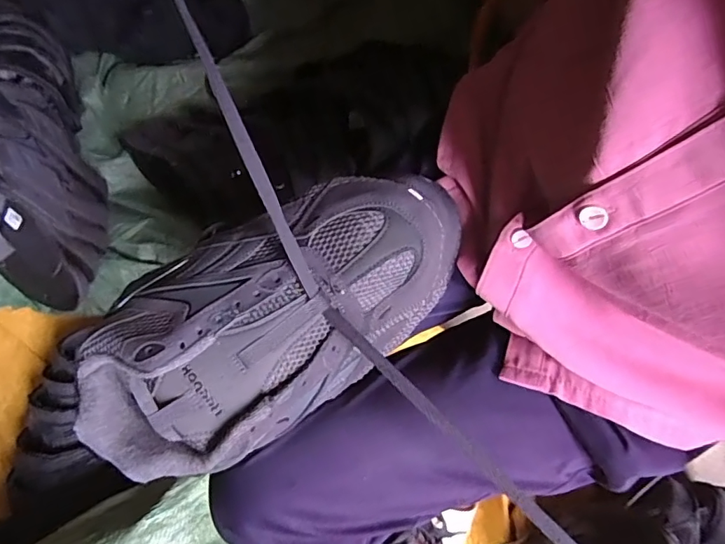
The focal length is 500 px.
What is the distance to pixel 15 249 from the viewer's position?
810 mm

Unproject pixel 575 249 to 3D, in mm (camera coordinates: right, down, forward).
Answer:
(111, -11, 261)

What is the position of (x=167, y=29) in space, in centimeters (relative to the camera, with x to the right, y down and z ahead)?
(-34.1, -42.4, 87.4)

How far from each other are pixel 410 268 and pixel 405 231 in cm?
2.4

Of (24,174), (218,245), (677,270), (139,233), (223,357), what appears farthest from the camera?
(139,233)

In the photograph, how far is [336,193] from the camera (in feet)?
1.050

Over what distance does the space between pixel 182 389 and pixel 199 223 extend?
635 millimetres

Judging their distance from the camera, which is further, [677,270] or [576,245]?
[576,245]

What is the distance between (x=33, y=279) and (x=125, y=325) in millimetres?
680

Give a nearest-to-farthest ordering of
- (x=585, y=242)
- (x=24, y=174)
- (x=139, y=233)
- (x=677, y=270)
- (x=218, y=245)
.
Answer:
(x=677, y=270), (x=585, y=242), (x=218, y=245), (x=24, y=174), (x=139, y=233)

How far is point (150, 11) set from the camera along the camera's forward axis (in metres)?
0.897

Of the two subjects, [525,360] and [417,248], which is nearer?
[417,248]

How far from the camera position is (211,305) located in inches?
11.38

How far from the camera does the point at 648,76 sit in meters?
0.210

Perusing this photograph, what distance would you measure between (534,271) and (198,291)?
0.694 ft

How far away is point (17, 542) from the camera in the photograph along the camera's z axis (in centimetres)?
66.3

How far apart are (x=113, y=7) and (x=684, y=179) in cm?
99.3

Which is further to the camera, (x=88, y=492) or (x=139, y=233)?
(x=139, y=233)

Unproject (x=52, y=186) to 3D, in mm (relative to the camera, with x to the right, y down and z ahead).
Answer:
(-449, -123, 724)

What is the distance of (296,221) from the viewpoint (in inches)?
12.58

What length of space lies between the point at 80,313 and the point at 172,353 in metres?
0.629

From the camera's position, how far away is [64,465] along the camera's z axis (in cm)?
62.1

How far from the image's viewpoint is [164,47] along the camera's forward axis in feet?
2.891
